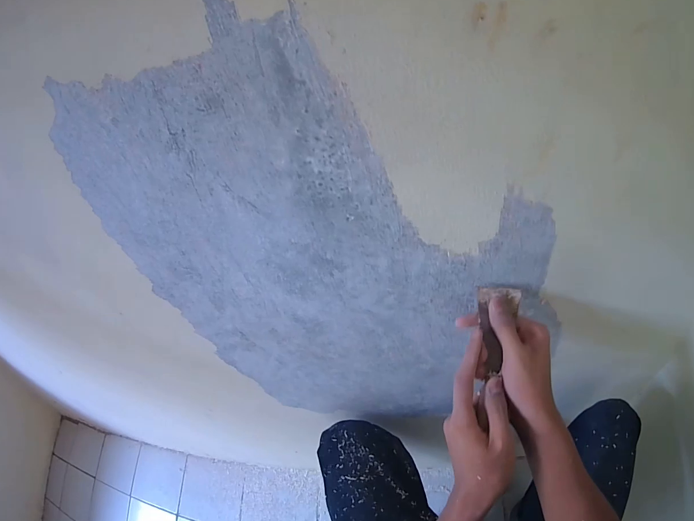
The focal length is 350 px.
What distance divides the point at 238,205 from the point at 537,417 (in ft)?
1.165

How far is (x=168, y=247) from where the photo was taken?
367mm

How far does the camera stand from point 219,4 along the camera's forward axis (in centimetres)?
18.9

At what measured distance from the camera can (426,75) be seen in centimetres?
21.7

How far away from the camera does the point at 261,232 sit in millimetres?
339

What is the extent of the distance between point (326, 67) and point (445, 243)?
0.629 ft

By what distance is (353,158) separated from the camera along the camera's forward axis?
0.273 m

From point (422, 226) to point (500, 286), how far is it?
12.0 centimetres

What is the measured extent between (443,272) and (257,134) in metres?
0.223

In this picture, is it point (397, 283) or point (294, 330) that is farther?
point (294, 330)

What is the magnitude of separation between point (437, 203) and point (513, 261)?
0.113 metres

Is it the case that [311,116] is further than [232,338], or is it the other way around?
[232,338]

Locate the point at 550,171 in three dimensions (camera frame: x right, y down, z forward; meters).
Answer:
(0.169, -0.075, 0.254)

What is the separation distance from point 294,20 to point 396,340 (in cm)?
38.0

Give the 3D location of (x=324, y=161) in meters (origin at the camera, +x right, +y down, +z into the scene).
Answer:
(-0.019, -0.079, 0.277)

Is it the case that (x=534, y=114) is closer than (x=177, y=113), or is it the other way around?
(x=534, y=114)

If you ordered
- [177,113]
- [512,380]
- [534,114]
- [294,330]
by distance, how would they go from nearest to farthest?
1. [534,114]
2. [177,113]
3. [512,380]
4. [294,330]

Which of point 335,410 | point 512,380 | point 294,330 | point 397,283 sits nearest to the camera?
point 512,380

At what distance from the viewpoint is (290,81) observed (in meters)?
0.232

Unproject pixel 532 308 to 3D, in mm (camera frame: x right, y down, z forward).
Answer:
(222, 61, 384)

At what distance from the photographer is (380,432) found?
0.593m

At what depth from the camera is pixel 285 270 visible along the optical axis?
37.5cm

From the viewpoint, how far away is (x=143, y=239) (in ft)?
1.193
